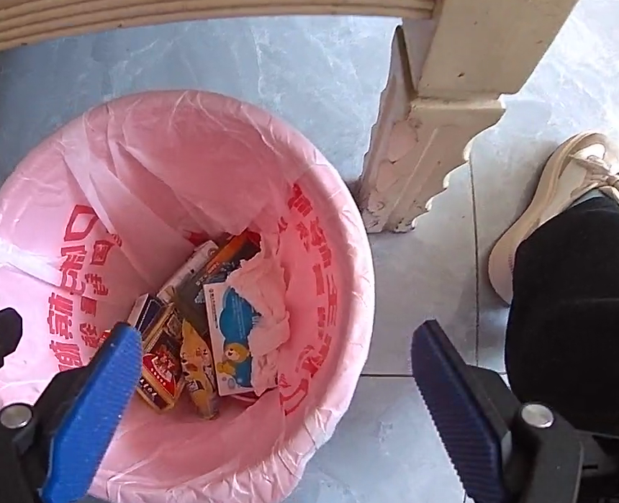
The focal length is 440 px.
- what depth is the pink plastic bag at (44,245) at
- 11.6 in.
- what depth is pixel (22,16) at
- 6.5 in.
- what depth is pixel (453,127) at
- 11.0 in.
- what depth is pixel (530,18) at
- 6.7 in.
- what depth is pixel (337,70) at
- 23.1 in.
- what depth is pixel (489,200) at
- 21.2 in.
